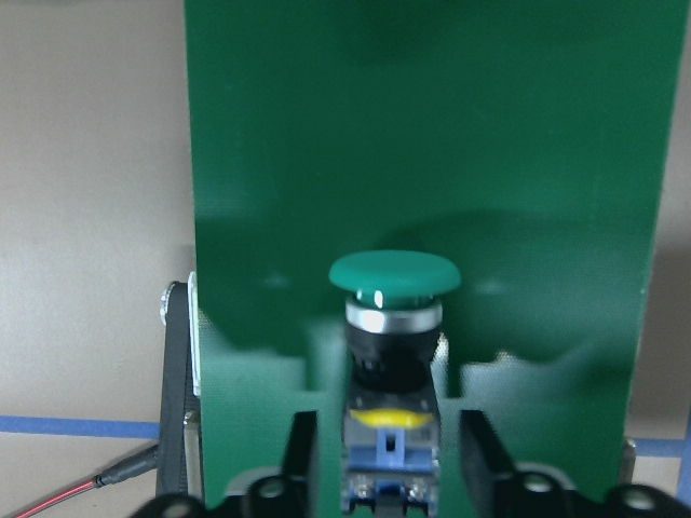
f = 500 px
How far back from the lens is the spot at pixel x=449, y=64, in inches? The spot at pixel x=449, y=64 sits about 6.0 inches away.
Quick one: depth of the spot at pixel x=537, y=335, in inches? It's roughly 6.5 inches from the lens.
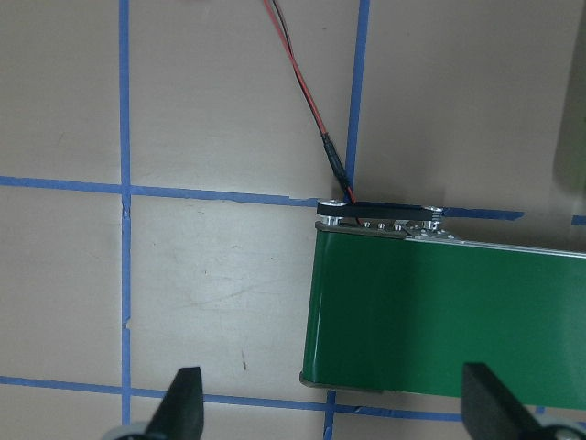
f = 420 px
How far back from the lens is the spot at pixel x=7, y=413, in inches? The spot at pixel x=7, y=413 sits about 20.2 inches away.
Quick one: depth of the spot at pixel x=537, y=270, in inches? It's roughly 15.2 inches from the lens.
